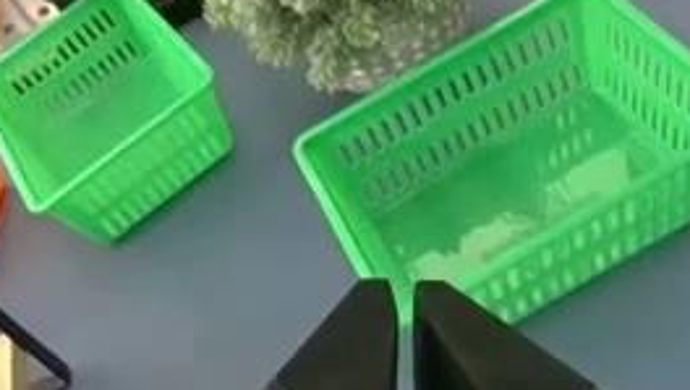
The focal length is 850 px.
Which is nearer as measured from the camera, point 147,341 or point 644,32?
point 644,32

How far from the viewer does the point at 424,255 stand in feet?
1.23

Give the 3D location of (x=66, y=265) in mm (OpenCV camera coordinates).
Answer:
(-150, 38, 454)

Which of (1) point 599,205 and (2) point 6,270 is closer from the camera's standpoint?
(1) point 599,205

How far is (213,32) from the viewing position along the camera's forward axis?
54.2 centimetres

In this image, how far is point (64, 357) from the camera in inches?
16.30

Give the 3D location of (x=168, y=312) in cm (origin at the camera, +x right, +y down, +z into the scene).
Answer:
(-8.5, 5.6, 40.8)

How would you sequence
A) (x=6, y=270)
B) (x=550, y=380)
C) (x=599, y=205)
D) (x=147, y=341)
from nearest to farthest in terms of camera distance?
(x=550, y=380) < (x=599, y=205) < (x=147, y=341) < (x=6, y=270)

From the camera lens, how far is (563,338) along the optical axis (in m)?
0.33

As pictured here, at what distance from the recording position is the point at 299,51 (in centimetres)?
39.5

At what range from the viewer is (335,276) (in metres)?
0.39

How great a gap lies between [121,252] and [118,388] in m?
0.08

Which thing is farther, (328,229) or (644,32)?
(328,229)

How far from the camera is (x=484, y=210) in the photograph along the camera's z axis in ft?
1.24

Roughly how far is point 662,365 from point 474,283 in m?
0.08

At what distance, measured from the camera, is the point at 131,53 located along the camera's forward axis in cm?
53.9

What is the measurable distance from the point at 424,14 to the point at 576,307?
14.3 centimetres

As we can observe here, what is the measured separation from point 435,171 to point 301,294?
8.4cm

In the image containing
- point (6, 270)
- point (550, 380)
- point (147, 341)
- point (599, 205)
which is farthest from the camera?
point (6, 270)

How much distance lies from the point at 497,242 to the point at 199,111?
6.50 inches

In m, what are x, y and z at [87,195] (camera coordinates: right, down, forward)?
(-0.128, 0.000, 0.416)

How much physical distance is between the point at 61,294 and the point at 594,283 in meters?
0.27

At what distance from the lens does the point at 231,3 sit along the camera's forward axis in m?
0.39
